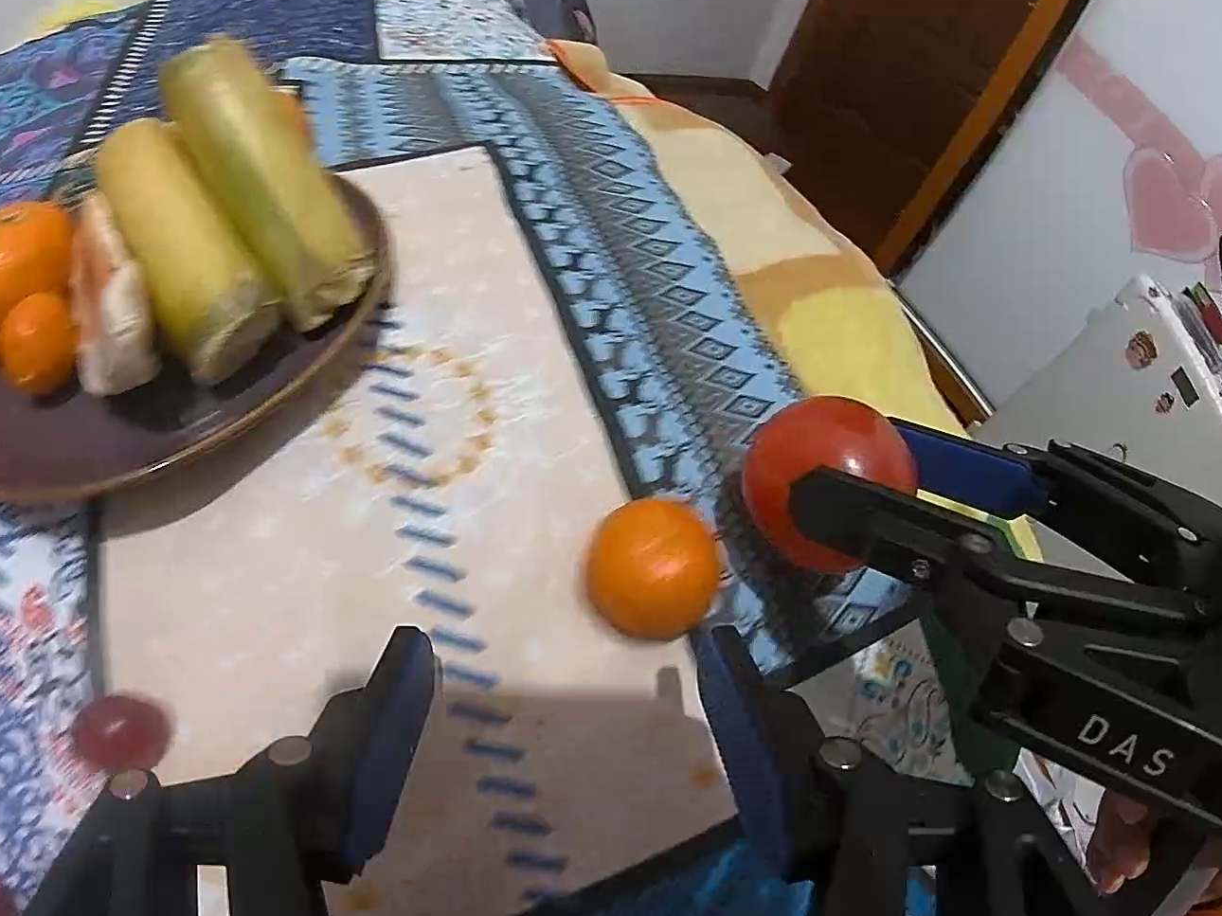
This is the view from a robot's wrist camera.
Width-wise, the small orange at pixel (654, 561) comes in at 35 mm.
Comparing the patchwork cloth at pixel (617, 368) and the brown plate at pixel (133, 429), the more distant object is the patchwork cloth.
